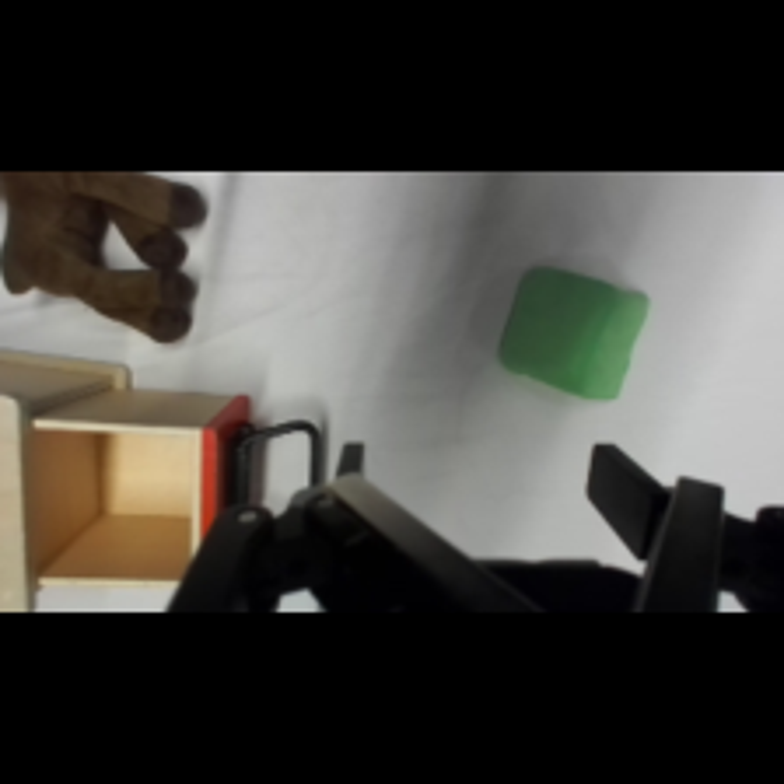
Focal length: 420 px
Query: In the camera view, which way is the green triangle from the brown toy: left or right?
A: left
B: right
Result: B
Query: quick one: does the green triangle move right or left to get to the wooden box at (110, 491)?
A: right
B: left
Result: B
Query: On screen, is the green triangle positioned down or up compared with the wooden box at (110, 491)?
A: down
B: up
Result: B
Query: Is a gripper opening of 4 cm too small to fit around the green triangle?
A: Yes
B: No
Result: A
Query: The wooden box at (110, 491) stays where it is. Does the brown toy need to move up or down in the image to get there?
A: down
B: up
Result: A
